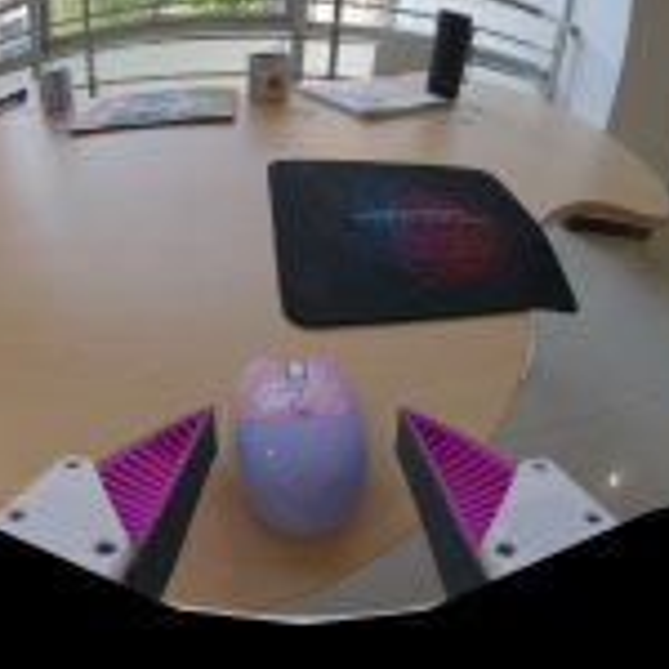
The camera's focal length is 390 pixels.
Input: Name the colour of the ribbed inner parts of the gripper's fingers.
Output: They are bright magenta.
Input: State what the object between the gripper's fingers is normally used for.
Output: It is used to move a pointer and click on things on a computer.
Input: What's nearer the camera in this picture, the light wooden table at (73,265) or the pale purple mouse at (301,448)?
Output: the pale purple mouse
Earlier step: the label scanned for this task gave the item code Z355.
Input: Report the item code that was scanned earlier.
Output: Z355
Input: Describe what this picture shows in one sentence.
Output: A gripper with two fingers is positioned around a computer mouse on a light wooden table, with a dark mousepad, a mug-like container and some papers or books further back.
